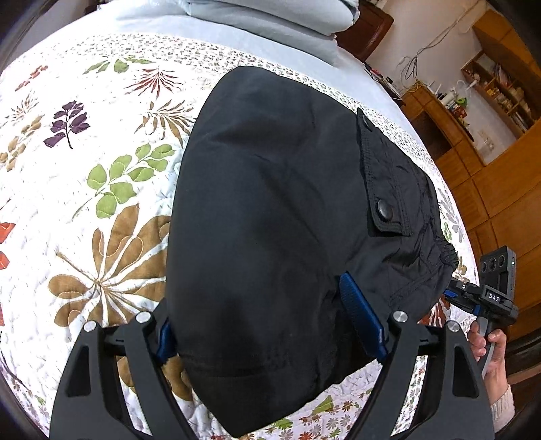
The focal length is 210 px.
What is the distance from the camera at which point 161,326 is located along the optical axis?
0.219 feet

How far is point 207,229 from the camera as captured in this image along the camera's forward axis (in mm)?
82

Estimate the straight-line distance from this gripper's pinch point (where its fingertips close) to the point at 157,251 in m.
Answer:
0.082

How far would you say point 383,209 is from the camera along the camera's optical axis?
0.137 m

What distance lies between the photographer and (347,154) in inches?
5.45

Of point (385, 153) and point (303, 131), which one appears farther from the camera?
point (385, 153)

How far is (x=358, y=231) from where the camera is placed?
0.125m

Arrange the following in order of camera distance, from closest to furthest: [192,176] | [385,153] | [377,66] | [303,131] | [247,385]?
[247,385], [192,176], [303,131], [385,153], [377,66]

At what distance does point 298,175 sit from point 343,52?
5.037ft

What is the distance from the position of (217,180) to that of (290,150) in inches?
1.99

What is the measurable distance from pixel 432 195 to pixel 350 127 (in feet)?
0.494

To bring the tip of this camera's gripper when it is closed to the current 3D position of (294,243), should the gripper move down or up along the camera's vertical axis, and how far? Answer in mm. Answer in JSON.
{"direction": "up", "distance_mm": 26}

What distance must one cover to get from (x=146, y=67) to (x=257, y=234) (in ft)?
1.167

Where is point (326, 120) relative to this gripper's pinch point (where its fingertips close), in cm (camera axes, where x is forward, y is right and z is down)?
(0.6, 4.1, -11.2)

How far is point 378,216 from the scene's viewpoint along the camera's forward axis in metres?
0.136

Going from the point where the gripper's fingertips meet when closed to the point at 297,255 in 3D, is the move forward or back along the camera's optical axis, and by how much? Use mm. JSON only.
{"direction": "back", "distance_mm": 36}

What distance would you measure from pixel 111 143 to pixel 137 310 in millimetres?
159

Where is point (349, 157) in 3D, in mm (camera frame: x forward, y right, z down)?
(139, 58, -49)

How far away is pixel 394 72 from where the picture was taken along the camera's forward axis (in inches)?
54.91

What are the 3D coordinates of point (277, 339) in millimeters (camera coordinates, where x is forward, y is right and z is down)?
(74, 3, 47)

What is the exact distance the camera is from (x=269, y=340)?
73mm

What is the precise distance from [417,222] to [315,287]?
0.444ft

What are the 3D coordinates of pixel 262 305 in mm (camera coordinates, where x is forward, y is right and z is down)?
(77, -3, 32)

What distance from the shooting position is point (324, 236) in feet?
0.364

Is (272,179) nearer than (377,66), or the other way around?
(272,179)

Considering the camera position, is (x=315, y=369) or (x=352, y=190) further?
(x=352, y=190)

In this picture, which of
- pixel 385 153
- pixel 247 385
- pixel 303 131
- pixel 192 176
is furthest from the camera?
pixel 385 153
